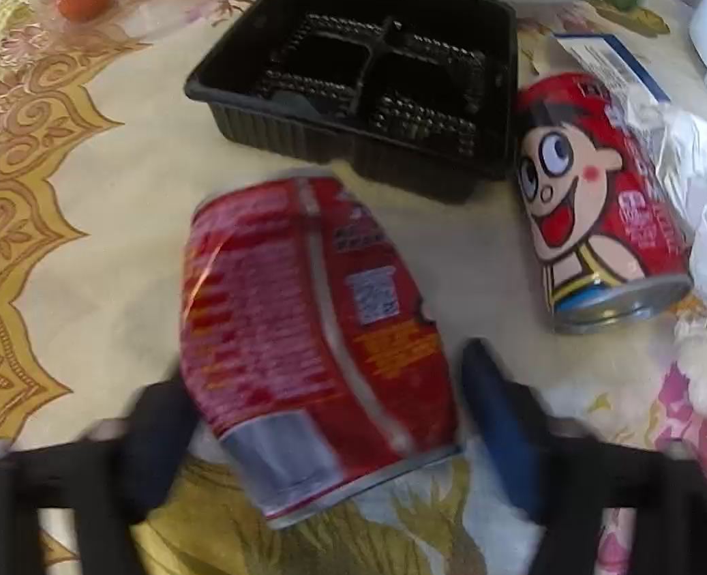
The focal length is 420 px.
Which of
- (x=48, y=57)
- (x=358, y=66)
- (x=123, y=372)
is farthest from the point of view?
(x=48, y=57)

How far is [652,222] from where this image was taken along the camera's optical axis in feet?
0.32

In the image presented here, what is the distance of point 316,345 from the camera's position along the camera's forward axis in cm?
9.2

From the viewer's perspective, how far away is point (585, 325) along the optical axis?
0.437ft

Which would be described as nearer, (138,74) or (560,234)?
(560,234)

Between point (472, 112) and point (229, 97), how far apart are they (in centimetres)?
9.6

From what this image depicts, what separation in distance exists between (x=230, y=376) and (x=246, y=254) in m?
0.03

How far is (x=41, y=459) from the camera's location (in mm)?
65

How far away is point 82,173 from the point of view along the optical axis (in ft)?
0.47

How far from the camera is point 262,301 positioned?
0.305 ft

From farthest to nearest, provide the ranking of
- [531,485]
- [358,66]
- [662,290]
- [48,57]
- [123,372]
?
[48,57]
[358,66]
[123,372]
[662,290]
[531,485]

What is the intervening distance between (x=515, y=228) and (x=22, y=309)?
19.0 cm

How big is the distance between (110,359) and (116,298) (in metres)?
0.02

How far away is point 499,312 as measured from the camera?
0.453 ft

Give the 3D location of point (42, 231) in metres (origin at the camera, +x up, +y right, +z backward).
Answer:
(0.019, -0.124, -0.133)

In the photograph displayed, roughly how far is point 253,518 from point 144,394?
5.0cm

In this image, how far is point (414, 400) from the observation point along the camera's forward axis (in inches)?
3.63

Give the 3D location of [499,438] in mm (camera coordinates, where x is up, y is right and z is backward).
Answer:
(-36, 34, -89)

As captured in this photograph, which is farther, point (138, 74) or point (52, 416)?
point (138, 74)

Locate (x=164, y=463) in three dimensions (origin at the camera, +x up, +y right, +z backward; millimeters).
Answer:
(-39, -40, -79)

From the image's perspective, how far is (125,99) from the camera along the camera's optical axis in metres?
0.16

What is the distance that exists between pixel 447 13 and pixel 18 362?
23.4cm

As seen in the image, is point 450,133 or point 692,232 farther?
point 450,133
